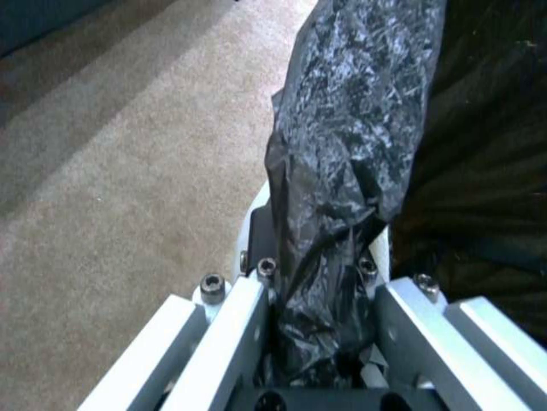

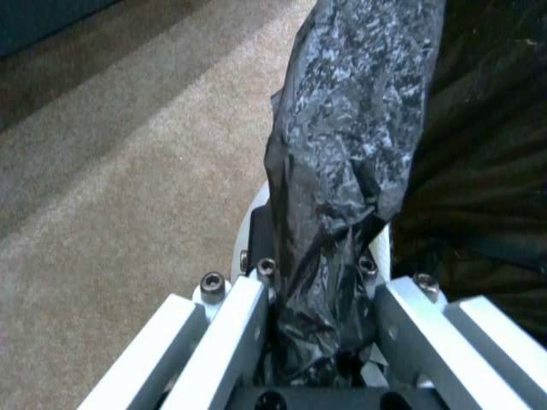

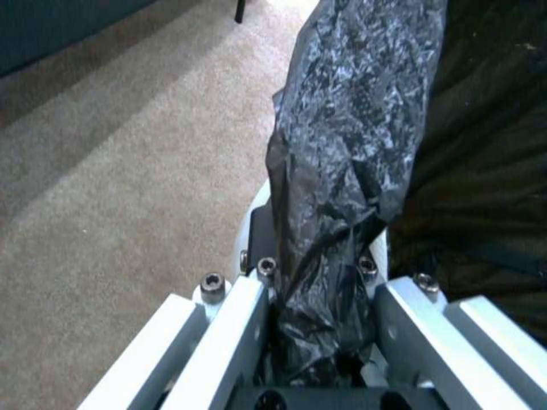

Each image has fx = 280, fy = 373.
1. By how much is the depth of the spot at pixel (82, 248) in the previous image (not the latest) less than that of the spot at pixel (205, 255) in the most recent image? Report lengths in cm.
11.2 cm
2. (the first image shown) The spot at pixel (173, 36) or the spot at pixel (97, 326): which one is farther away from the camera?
the spot at pixel (173, 36)
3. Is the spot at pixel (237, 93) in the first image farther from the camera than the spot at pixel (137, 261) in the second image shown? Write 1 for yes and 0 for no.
1
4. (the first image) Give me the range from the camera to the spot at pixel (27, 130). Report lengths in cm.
about 51.1 cm
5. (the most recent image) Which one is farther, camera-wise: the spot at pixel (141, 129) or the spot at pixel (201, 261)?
the spot at pixel (141, 129)
